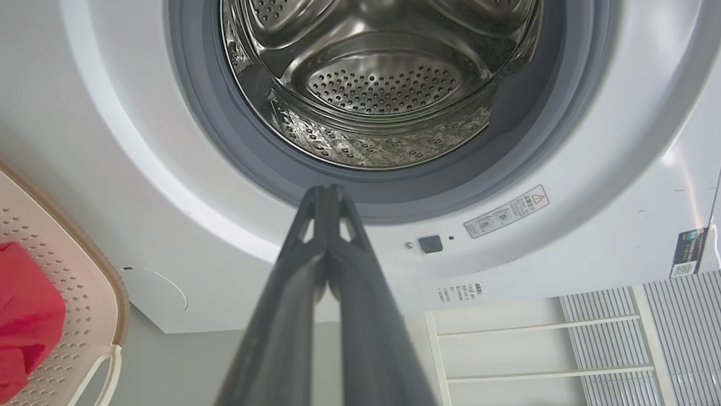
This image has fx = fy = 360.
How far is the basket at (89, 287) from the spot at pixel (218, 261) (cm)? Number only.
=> 14.4
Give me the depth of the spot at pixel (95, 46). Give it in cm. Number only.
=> 28.7
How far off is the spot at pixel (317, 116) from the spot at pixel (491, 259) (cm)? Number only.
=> 46.5
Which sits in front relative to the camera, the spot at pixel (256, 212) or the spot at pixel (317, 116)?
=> spot at pixel (256, 212)
